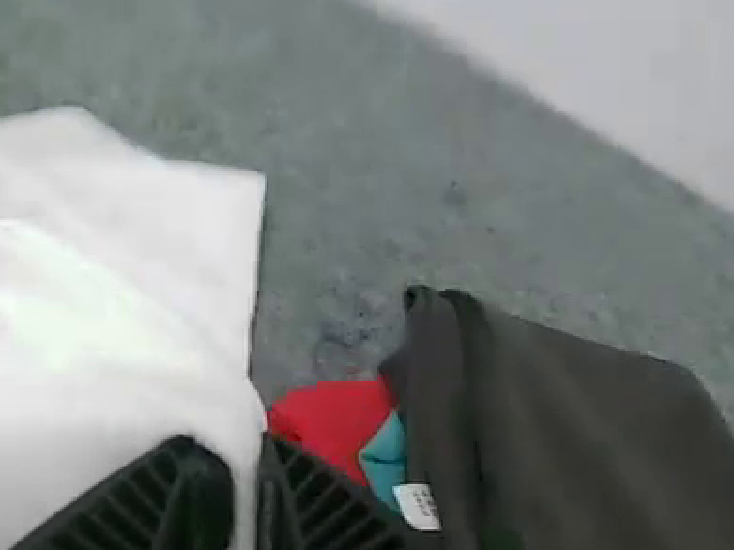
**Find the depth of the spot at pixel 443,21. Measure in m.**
Approx. 0.562 m

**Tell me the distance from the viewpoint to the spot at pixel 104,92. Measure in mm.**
Approx. 385 mm

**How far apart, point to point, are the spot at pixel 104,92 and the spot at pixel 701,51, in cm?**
Approx. 38.9 cm

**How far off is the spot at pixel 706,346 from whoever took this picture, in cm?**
Approx. 50.9 cm

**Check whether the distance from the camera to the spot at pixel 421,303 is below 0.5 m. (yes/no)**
Yes

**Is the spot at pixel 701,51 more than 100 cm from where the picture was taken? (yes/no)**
No

